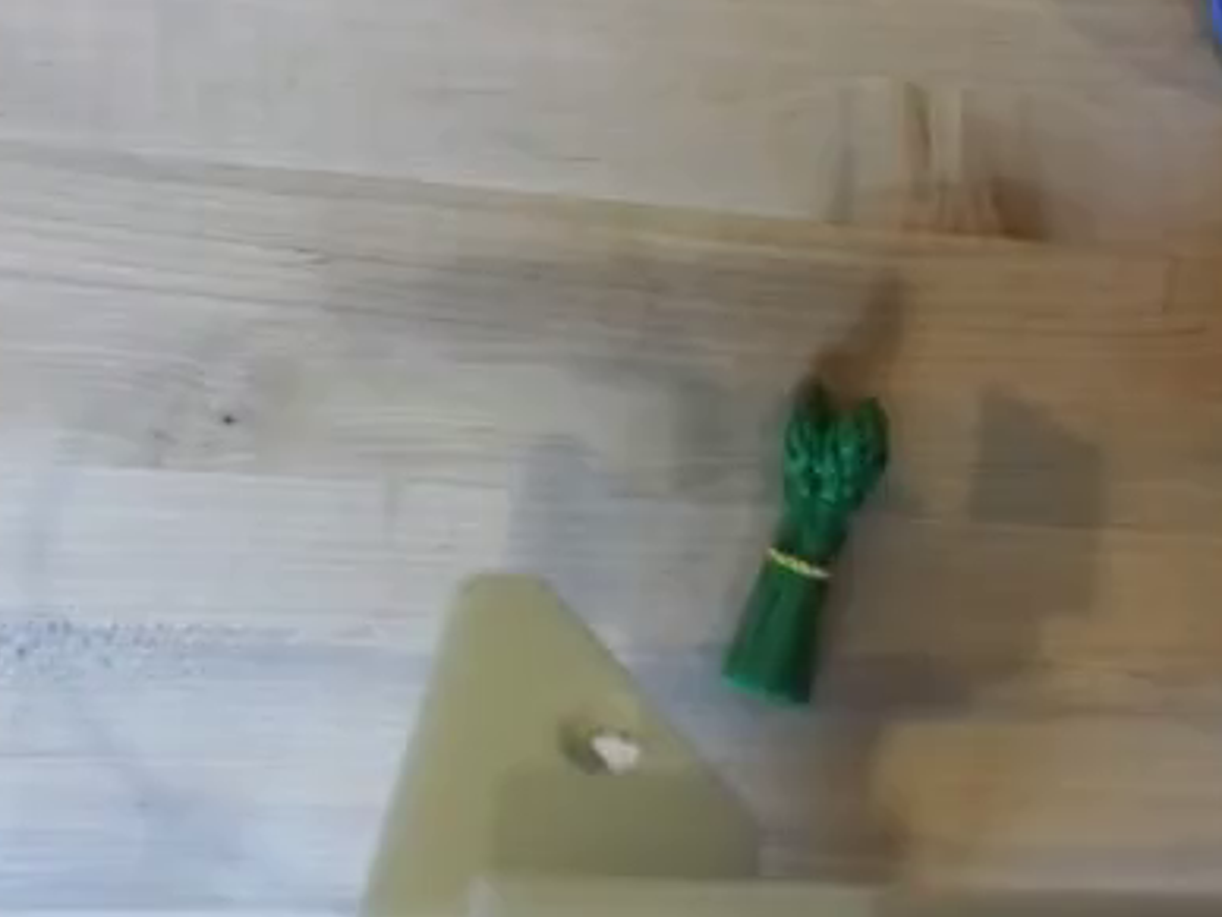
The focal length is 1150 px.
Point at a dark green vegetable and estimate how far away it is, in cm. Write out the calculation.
Position in the image: (807, 543)
Opposite edges: (770, 698), (845, 405)
Apparent size = √((845 − 770)² + (698 − 405)²) = 302 px
Physical size ≈ 9.4 cm
Distance = focal length × physical size / apparent size = 1150 × 9.4 / 302 = 35.8 cm
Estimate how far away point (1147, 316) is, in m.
0.389
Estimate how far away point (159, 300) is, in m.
0.348
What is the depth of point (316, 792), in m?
0.353
